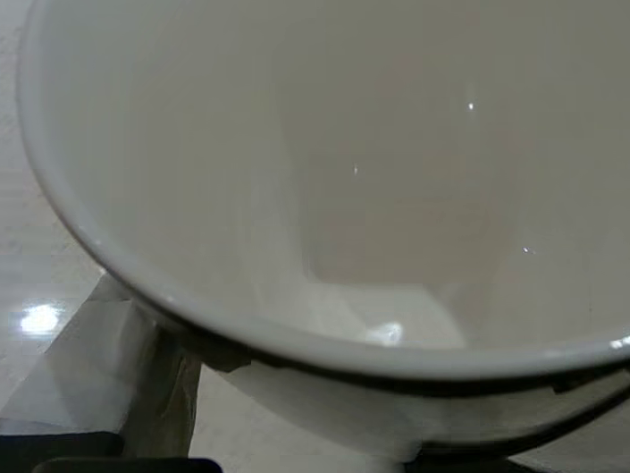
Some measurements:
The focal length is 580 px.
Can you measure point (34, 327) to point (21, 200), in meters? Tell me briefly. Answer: Just about 0.051 m.
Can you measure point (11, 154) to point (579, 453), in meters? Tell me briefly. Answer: Just about 0.229 m.
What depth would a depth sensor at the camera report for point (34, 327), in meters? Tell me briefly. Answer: It's roughly 0.205 m from the lens.
